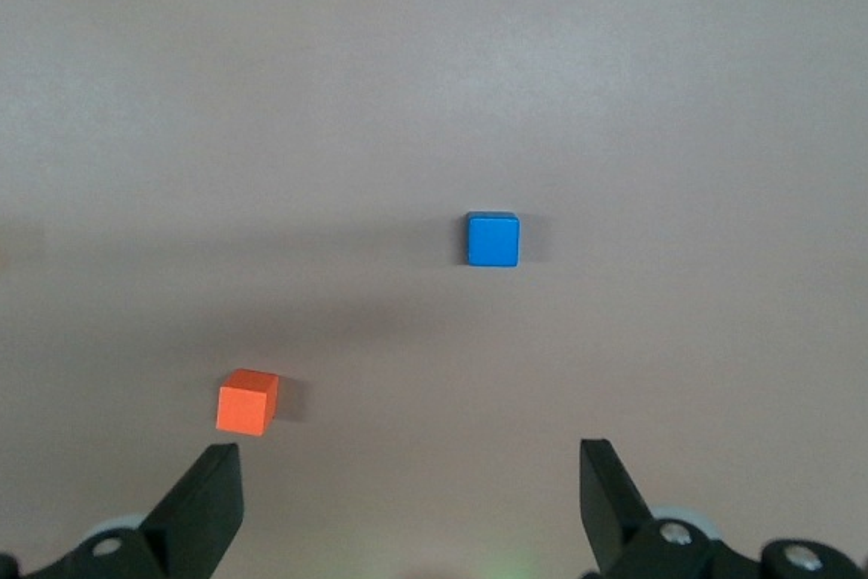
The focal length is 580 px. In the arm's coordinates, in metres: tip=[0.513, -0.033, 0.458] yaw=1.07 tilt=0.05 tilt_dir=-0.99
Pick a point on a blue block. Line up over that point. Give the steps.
Blue block: pixel (492, 240)
Where the gripper would land: (445, 225)
Offset right in the picture: about 0.047 m
Offset up in the picture: about -0.009 m
Picture right, in the arm's axes = (cos(yaw), sin(yaw)) = (cos(1.07), sin(1.07)) = (0.480, 0.877)
Picture up, in the arm's axes = (-sin(yaw), cos(yaw)) = (-0.877, 0.480)
Move = offset right * picture right + offset up * picture up = 0.047 * (0.480, 0.877) + (-0.009) * (-0.877, 0.480) = (0.030, 0.037) m
Goal = tip + move = (0.513, -0.033) + (0.030, 0.037) = (0.543, 0.004) m
Distance to move = sqrt(0.030^2 + 0.037^2) = 0.048 m
Lined up to begin with (within 0.02 m)? 0.048 >= 0.02, so no
